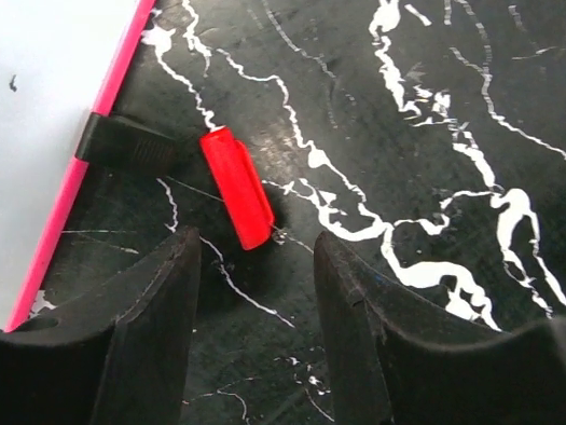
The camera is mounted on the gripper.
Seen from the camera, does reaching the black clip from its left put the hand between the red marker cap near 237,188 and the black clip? no
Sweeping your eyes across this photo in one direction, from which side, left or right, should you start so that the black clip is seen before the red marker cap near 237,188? left
